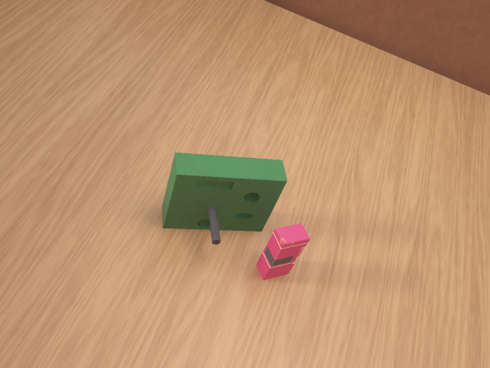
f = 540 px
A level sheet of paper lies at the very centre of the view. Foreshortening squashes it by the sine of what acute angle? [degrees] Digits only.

48

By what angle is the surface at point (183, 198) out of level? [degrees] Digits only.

90

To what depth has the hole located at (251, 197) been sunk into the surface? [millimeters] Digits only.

9

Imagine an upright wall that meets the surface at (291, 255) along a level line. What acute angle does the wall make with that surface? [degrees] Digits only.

0

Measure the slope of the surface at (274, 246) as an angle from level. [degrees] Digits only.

90

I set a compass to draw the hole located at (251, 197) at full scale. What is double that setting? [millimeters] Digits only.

18

